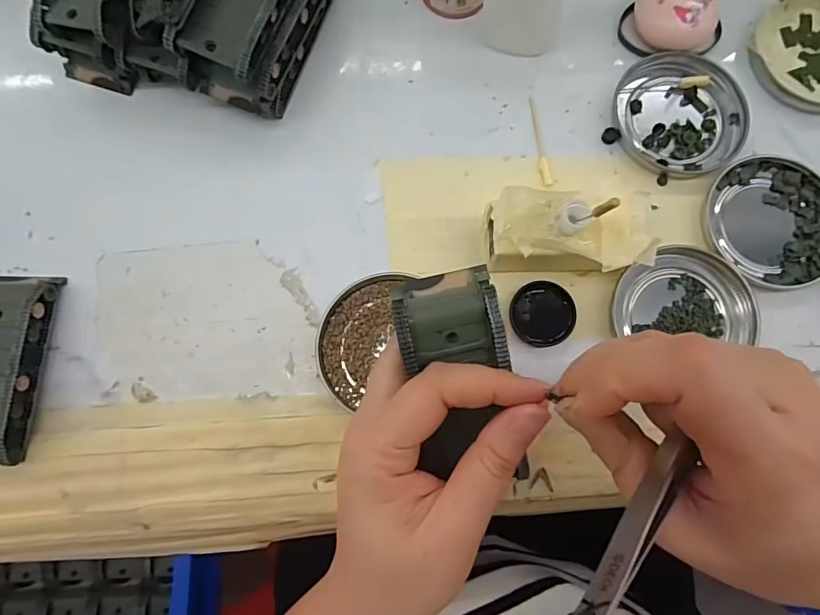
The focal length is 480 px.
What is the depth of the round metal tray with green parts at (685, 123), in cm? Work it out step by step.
Endpoints: (603, 131), (749, 130)
Physical size ~ 8.8 cm
Apparent size = sqrt((749 - 603)**2 + (131 - 130)**2) = 146 px
Distance from the camera = focal length * physical size / apparent size = 480 * 8.8 / 146 = 28.9 cm
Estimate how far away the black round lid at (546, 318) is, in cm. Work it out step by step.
Endpoints: (508, 314), (576, 314)
Physical size ~ 3.8 cm
Apparent size = 576 - 508 = 68 px
Distance from the camera = focal length * physical size / apparent size = 480 * 3.8 / 68 = 26.8 cm
